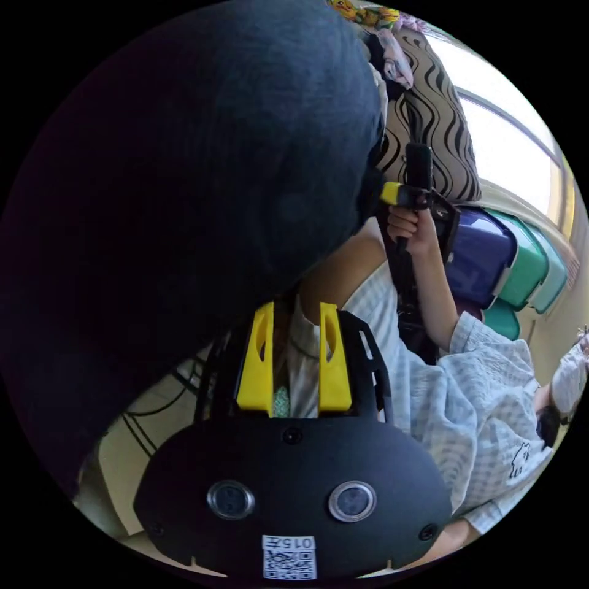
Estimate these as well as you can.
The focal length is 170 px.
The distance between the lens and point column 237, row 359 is 78 millimetres.
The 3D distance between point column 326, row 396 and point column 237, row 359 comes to 44 millimetres.
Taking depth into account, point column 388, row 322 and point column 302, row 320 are 118 millimetres apart.
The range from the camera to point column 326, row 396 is 64 millimetres.
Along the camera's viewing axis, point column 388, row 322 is 214 millimetres out.
